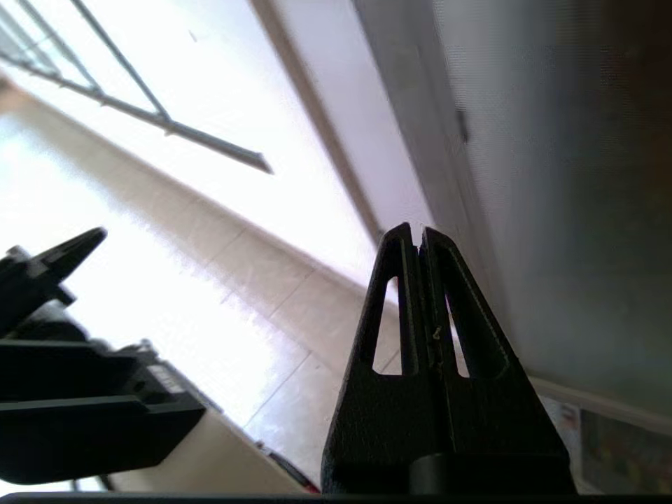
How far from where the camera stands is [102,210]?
10.228 feet

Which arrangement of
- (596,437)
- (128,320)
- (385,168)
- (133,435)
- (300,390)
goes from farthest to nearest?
(128,320), (300,390), (385,168), (596,437), (133,435)

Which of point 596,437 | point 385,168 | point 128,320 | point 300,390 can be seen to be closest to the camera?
point 596,437

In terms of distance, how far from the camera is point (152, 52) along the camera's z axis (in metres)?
1.718

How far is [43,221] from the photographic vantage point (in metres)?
3.376

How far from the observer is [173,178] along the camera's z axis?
2897 millimetres

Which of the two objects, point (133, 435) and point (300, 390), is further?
point (300, 390)

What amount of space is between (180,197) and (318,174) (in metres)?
1.845

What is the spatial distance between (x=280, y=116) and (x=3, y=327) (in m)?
0.772

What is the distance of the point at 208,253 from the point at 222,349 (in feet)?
2.052

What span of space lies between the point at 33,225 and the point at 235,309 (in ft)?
7.331

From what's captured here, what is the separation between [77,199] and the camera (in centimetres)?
338.0

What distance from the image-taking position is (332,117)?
3.341 ft

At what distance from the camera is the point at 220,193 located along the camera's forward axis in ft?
7.430

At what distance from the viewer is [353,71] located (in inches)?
33.16

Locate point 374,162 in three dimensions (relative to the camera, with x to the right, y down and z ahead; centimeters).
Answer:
(8.6, -20.4, 103.0)

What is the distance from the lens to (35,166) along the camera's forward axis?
4202 mm

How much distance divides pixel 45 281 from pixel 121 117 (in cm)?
250.4

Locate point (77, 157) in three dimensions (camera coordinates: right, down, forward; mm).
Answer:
(-2118, -774, 3920)

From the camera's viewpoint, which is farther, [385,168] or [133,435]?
[385,168]

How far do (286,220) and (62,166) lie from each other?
3.037 meters

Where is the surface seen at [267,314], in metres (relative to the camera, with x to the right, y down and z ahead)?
(-0.284, 0.260, 1.927)

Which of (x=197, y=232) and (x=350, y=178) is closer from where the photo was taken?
(x=350, y=178)
